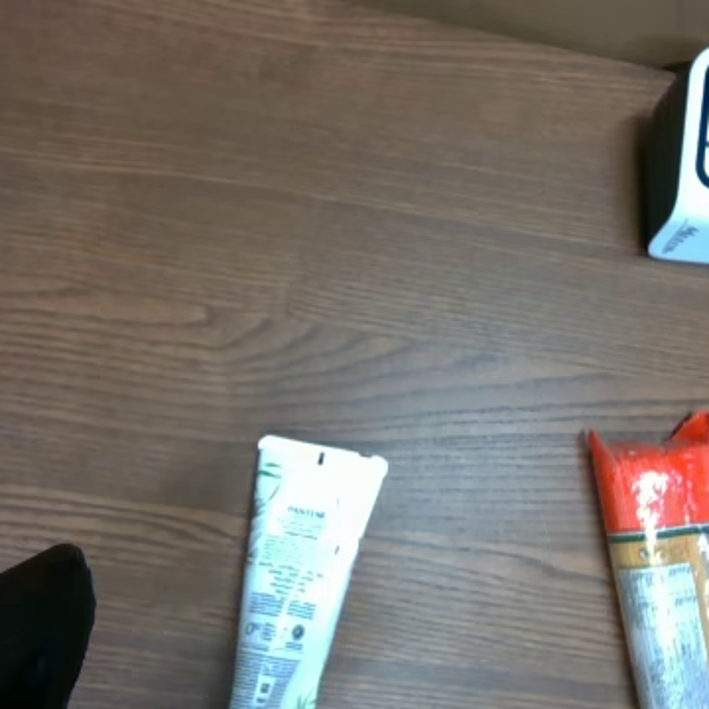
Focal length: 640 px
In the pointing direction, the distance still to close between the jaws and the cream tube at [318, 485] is 228 mm.
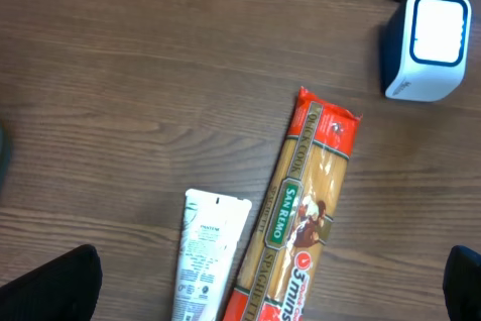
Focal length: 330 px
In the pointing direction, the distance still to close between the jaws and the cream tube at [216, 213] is 228 mm.
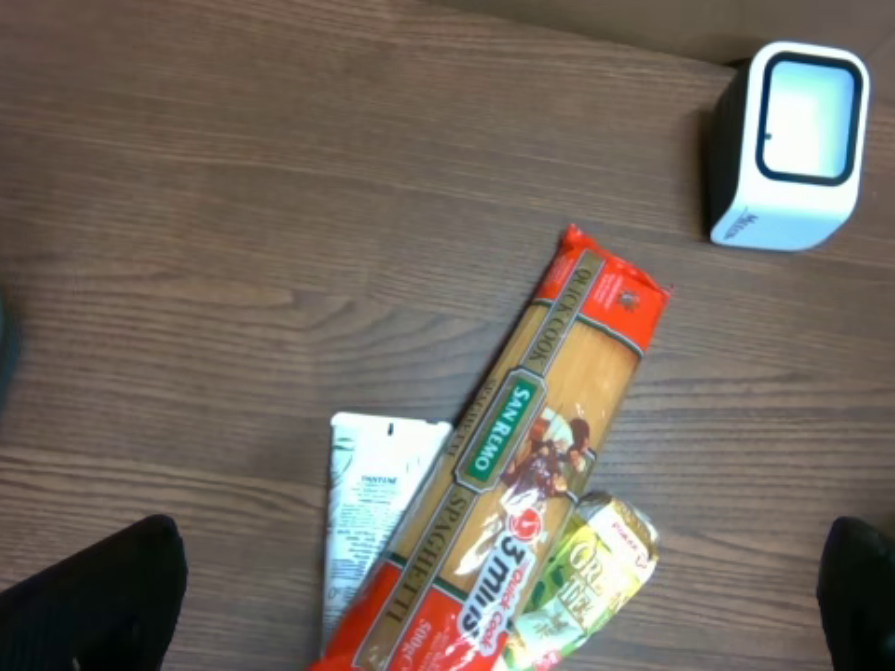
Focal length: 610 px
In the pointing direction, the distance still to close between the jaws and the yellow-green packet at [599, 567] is 178 mm.
